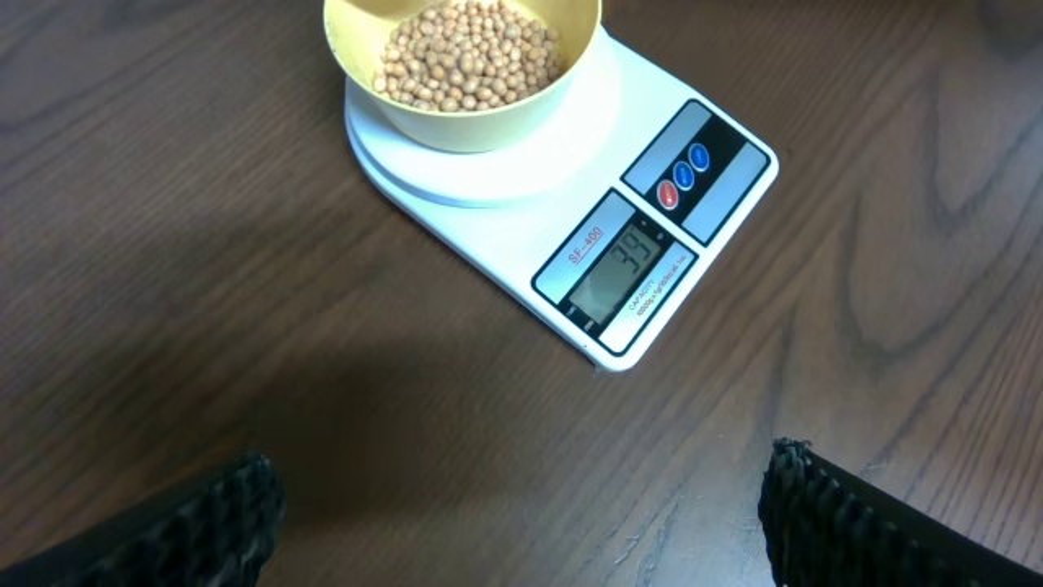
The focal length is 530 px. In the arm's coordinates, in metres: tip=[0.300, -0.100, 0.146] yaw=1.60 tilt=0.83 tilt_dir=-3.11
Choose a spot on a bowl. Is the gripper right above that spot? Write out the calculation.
Bowl: at (465, 134)
Where the gripper would land: (524, 495)
Gap right in the picture ≈ -0.026 m
Gap up in the picture ≈ 0.143 m
Picture right, in the arm's axes = (cos(yaw), sin(yaw)) = (cos(1.60), sin(1.60)) = (-0.029, 1.000)
Picture up, in the arm's axes = (-sin(yaw), cos(yaw)) = (-1.000, -0.029)
Move = gap right × picture right + gap up × picture up = -0.026 × (-0.029, 1.000) + 0.143 × (-1.000, -0.029) = (-0.142, -0.030) m
New position = tip + move = (0.300, -0.100) + (-0.142, -0.030) = (0.158, -0.130) m
Length of the move = √((-0.142)² + (-0.030)²) = 0.145 m
Lined up (within 0.02 m)? 0.145 ≥ 0.02, so no
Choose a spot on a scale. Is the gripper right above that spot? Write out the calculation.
Scale: at (628, 245)
Where the gripper would land: (524, 495)
Gap right in the picture ≈ 0.050 m
Gap up in the picture ≈ 0.114 m
Picture right, in the arm's axes = (cos(yaw), sin(yaw)) = (cos(1.60), sin(1.60)) = (-0.029, 1.000)
Picture up, in the arm's axes = (-sin(yaw), cos(yaw)) = (-1.000, -0.029)
Move = gap right × picture right + gap up × picture up = 0.050 × (-0.029, 1.000) + 0.114 × (-1.000, -0.029) = (-0.115, 0.047) m
New position = tip + move = (0.300, -0.100) + (-0.115, 0.047) = (0.185, -0.053) m
Length of the move = √((-0.115)² + 0.047²) = 0.124 m
Lined up (within 0.02 m)? 0.124 ≥ 0.02, so no
